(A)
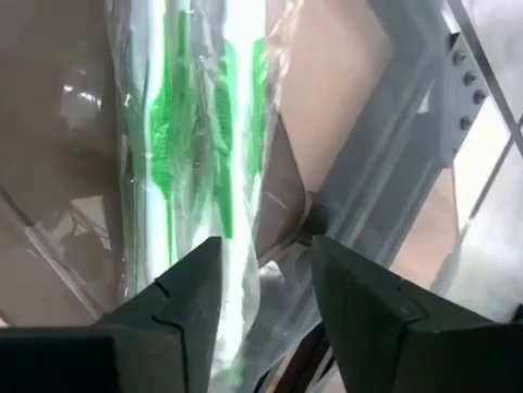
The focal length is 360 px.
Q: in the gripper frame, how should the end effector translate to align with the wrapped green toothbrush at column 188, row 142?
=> Left: 28mm and up: 31mm
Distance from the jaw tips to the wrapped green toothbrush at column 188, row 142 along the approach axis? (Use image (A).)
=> Approx. 18mm
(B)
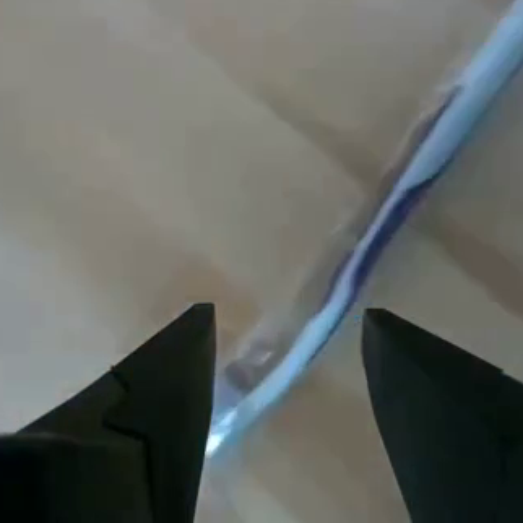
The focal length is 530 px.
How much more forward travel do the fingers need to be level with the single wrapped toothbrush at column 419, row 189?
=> Approx. 24mm
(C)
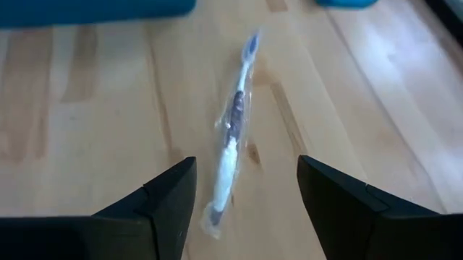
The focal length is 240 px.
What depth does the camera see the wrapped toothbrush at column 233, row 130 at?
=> Approx. 205mm
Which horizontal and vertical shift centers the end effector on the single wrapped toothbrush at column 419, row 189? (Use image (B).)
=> Right: 32mm and up: 23mm
